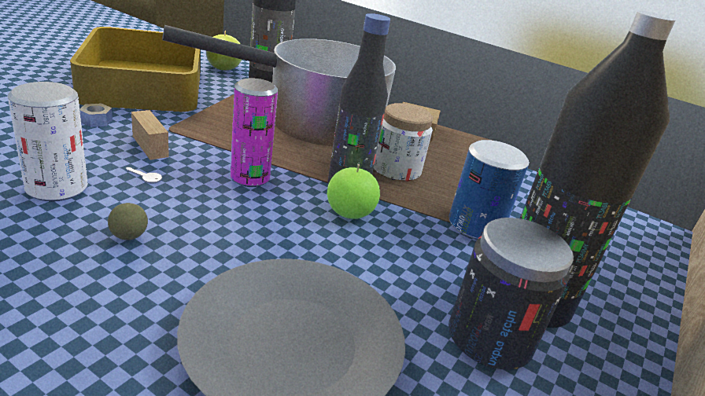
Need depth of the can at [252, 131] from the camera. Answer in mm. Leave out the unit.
663

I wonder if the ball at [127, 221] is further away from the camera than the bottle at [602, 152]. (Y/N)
Y

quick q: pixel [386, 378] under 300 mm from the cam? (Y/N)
N

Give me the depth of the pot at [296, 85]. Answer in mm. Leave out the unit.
812

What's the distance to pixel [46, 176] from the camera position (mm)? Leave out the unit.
592

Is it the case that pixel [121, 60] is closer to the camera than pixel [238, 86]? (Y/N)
N

